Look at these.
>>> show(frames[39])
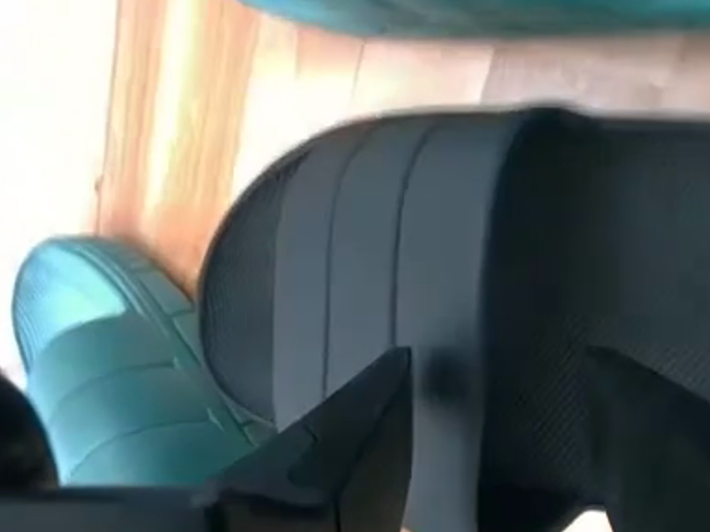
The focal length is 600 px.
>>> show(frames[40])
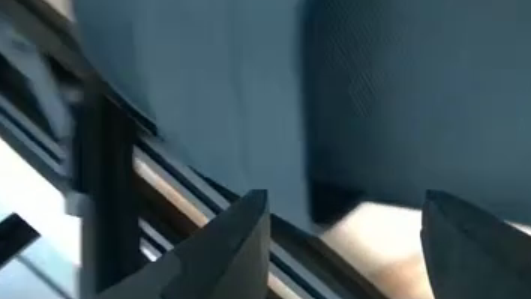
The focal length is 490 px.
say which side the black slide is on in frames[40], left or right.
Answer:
right
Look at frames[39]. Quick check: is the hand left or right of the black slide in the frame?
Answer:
left
